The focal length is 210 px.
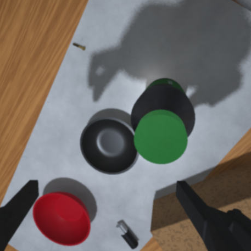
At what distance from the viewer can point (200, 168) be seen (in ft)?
0.920

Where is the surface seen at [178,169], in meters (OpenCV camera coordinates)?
(0.072, 0.061, 0.287)

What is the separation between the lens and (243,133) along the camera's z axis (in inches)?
10.12

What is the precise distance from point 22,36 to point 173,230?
12.34 inches

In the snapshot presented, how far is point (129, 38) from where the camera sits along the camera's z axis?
25.0 cm

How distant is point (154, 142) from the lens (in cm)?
11.9

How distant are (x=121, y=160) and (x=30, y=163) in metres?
0.155

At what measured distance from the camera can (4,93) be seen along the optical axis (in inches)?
12.00

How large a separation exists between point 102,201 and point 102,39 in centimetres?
23.8

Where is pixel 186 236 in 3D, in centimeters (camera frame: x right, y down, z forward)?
(7.0, 12.8, 24.1)

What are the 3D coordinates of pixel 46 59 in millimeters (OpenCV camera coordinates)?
(-108, -90, 278)

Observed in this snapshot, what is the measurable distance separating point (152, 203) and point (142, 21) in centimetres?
24.9

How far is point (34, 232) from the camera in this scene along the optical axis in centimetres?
37.5

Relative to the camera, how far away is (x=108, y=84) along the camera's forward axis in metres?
0.271

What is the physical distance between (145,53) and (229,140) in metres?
0.152

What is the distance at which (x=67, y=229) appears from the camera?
341 mm

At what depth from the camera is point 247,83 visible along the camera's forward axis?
0.790ft
